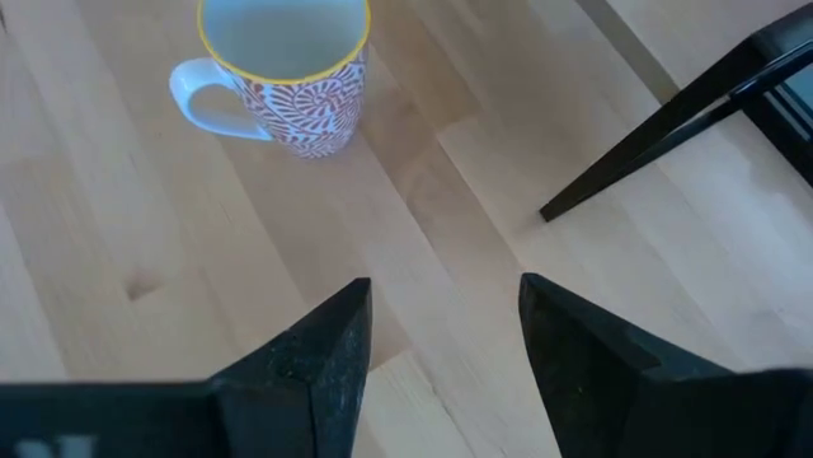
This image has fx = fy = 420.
1. What lateral offset do the fingertips have to make up to be aligned with the mug seen at x=297, y=96? Give it in m.
Left 0.064 m
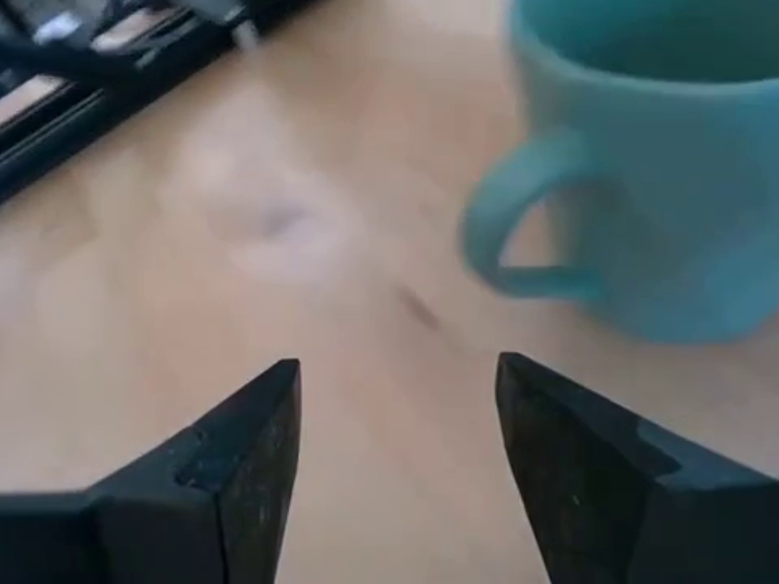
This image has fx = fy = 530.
2. What lateral offset do the fingertips have to make up to be aligned with the blue mug seen at x=692, y=161? Give it in m.
Right 0.058 m
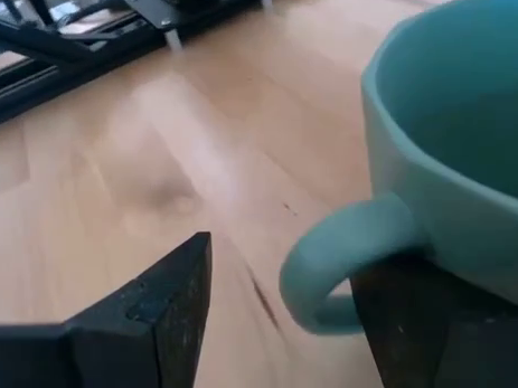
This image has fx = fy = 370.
3. What lateral offset do the fingertips have to make up to be aligned with the green mug seen at x=482, y=78? Give it in m.
Right 0.065 m
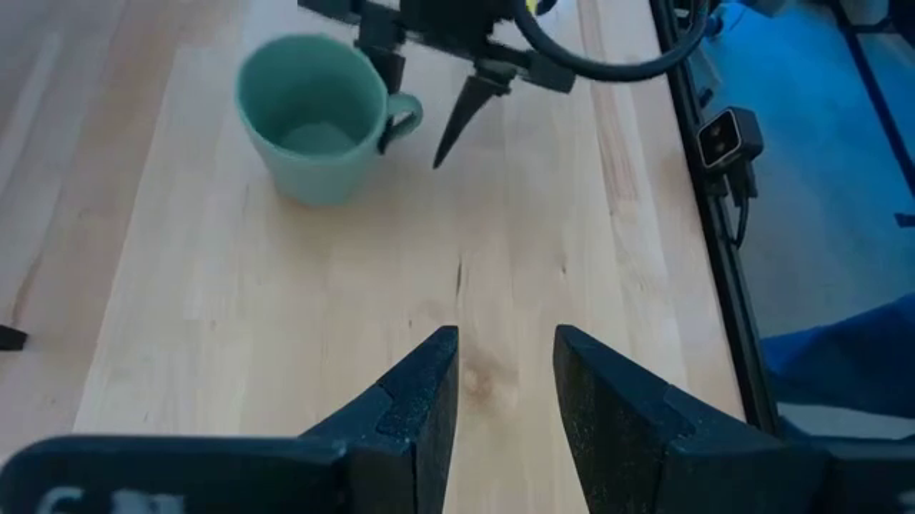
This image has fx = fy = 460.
4. What lateral offset do the fingertips have to make up to be aligned with the green mug seen at x=319, y=107? Give it in m.
Left 0.120 m
